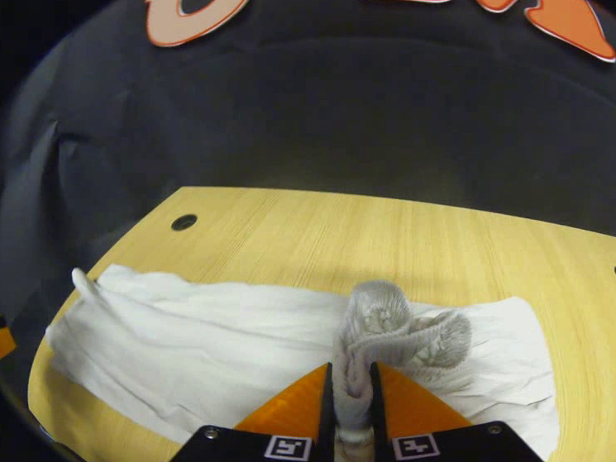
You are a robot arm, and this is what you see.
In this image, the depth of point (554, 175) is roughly 12 inches.
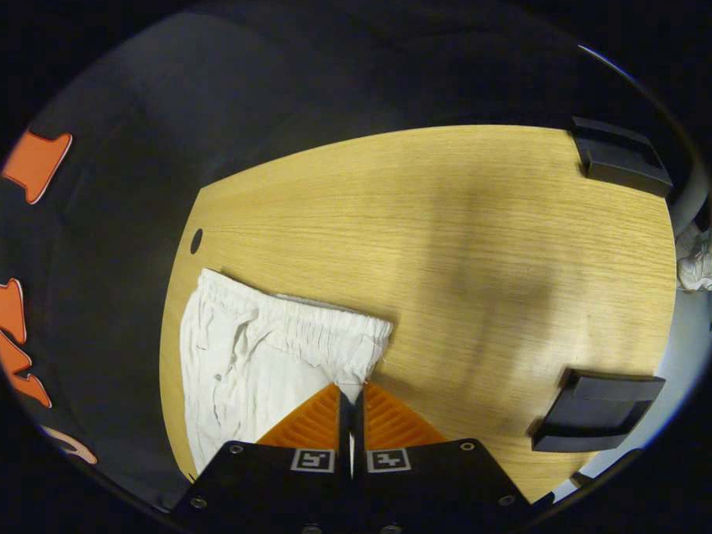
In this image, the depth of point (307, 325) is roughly 7 inches.
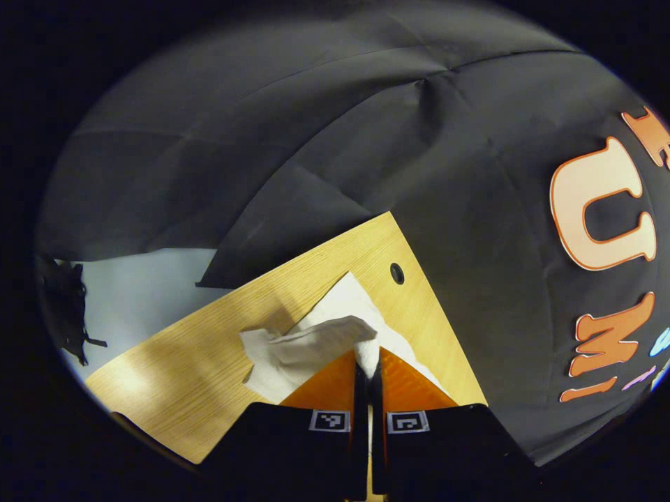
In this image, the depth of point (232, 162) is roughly 16 inches.
